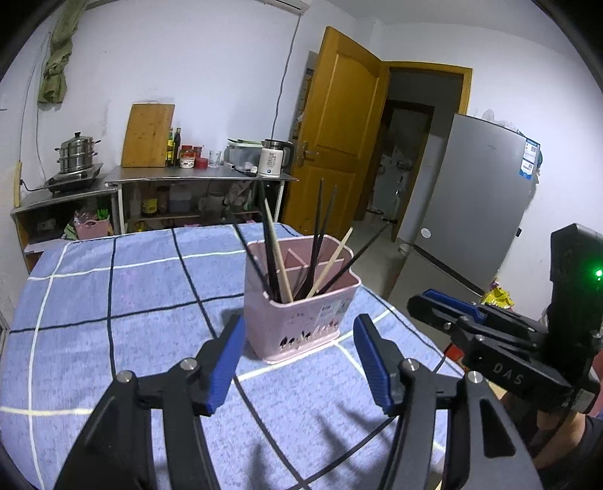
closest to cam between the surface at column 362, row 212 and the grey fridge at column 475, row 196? the grey fridge at column 475, row 196
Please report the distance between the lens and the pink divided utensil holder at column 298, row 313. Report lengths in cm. approximately 27.0 cm
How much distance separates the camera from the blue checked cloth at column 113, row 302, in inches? approximately 11.8 in
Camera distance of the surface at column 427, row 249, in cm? approximately 107.7 cm
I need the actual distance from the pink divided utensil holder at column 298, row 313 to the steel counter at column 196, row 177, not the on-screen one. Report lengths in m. approximately 1.101 m
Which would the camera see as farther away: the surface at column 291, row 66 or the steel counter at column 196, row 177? the surface at column 291, row 66
